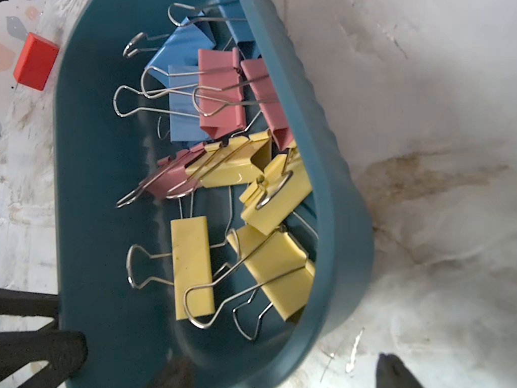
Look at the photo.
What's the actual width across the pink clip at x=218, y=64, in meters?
~0.027 meters

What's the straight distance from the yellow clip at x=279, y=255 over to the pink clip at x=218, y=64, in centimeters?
~11.0 centimeters

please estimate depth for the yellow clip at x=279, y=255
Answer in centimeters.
~16.2 centimeters

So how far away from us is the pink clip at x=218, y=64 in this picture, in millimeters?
~199 millimeters

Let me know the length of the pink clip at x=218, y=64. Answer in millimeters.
~47 millimeters

